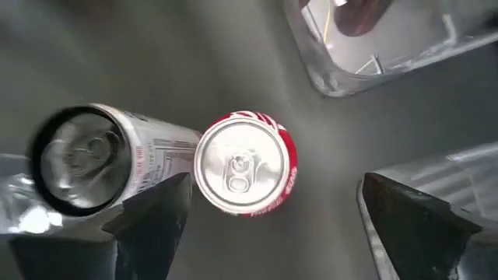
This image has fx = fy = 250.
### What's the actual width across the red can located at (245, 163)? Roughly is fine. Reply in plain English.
The true width of the red can located at (245, 163) is 6 centimeters.

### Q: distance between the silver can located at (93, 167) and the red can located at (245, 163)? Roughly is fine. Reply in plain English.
The Euclidean distance from the silver can located at (93, 167) to the red can located at (245, 163) measures 8 centimeters.

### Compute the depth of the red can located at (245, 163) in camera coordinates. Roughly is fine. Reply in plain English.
Looking through the camera, the red can located at (245, 163) is about 14 centimeters away.

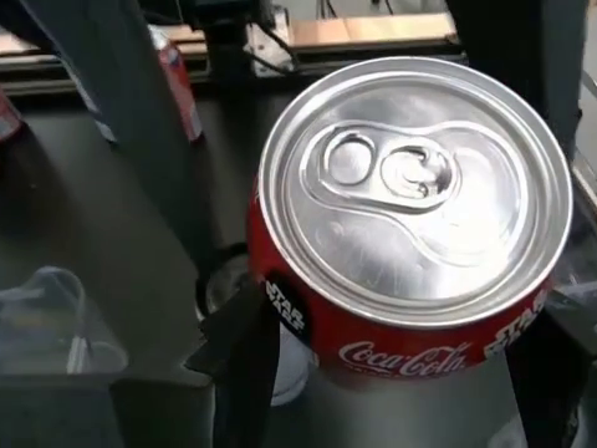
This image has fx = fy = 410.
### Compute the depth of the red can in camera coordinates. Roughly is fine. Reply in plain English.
Looking through the camera, the red can is about 7 centimeters away.

